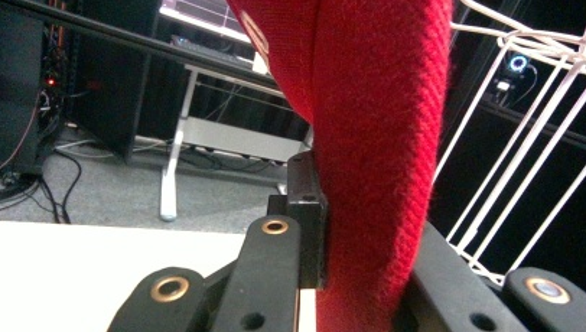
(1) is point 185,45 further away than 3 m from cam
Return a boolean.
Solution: false
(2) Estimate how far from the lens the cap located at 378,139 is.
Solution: around 0.06 m
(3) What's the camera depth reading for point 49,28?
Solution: around 1.24 m
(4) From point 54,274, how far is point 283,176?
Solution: around 1.89 m
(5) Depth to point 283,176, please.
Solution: around 2.23 m
